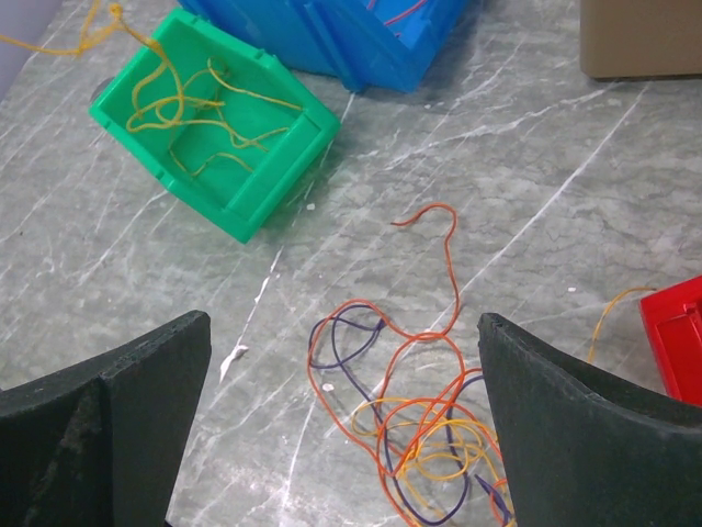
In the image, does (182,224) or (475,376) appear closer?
(475,376)

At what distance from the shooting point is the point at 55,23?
0.639m

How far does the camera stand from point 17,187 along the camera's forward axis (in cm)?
54.5

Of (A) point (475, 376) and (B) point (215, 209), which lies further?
(B) point (215, 209)

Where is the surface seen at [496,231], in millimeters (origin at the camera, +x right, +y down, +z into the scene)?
(99, -22, 321)

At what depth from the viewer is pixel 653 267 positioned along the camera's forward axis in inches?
10.96

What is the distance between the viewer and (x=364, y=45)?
0.337 meters

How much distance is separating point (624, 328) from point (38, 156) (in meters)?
0.609

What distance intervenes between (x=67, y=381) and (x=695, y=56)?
0.354 meters

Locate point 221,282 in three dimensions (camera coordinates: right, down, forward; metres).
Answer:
(-0.107, 0.016, 0.394)

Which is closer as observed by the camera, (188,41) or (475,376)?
(475,376)

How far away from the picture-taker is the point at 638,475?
0.062 metres

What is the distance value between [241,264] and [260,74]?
0.150 metres

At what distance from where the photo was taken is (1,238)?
0.525 m

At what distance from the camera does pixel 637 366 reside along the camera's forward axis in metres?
0.265

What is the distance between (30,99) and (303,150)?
45.3 centimetres

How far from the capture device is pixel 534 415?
0.099 metres
